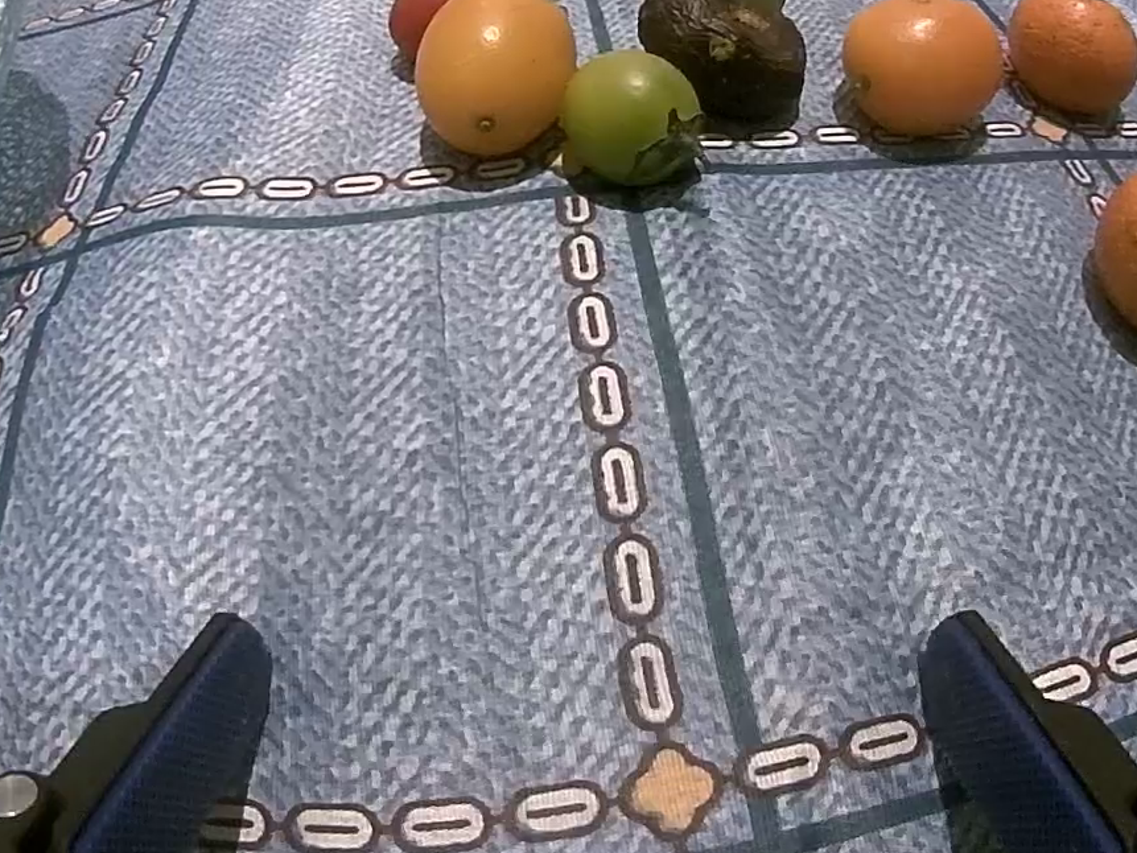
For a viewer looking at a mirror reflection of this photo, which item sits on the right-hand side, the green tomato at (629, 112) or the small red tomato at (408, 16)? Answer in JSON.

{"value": "the small red tomato"}

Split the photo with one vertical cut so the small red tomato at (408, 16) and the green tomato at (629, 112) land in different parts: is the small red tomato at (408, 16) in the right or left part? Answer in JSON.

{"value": "left"}

